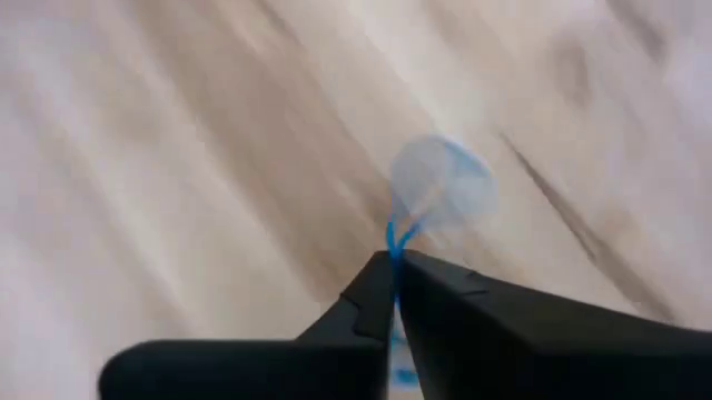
The distance from the camera to the point at (x=86, y=271) is 0.13 metres.
As the crow flies, the point at (x=130, y=181) to the point at (x=427, y=133) is 0.11 metres.
As far as I can tell, the point at (x=432, y=73) is 0.13 metres from the camera.
